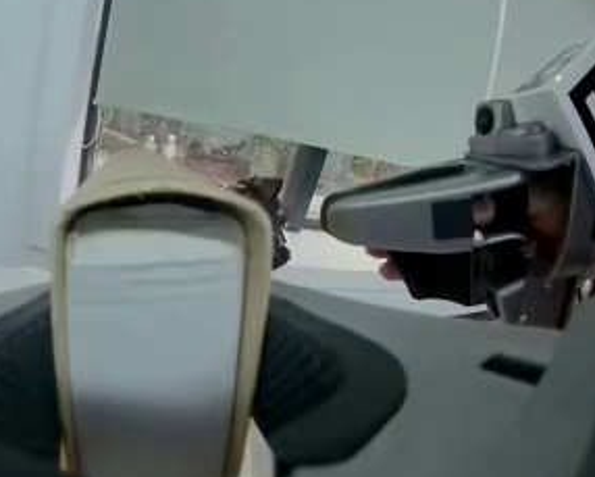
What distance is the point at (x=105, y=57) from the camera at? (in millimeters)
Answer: 782mm
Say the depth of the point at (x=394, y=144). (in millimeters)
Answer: 1441mm
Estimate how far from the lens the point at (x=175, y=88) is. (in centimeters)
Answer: 94.1cm
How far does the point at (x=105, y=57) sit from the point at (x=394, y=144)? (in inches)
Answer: 49.4in
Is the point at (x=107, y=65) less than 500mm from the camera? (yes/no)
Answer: no
